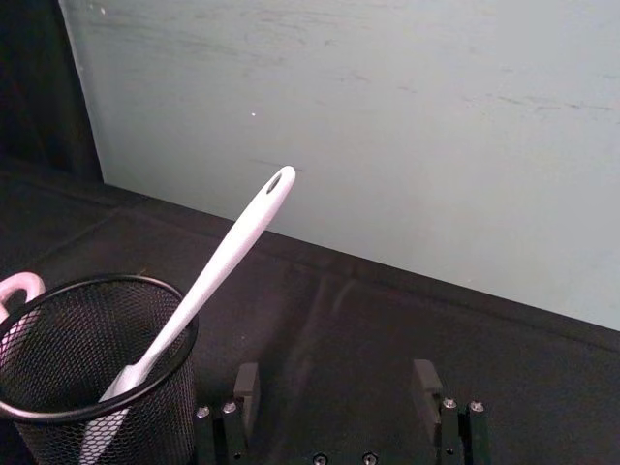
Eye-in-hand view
<question>Going by depth from the camera, is the spot at (371, 126) the nearer one relative to the spot at (197, 171)? Answer yes or no.</question>
<answer>yes</answer>
<question>What's the range from the camera to the spot at (45, 87) in inches? Number only.</question>
<answer>30.9</answer>
<question>Please tell me the depth of the spot at (502, 349) as seen from the camera. Give it in inches. Number only.</question>
<answer>13.0</answer>
<question>how far away is the spot at (307, 115) from the camera in this shot
Give it in inches. Number only.</question>
<answer>27.3</answer>
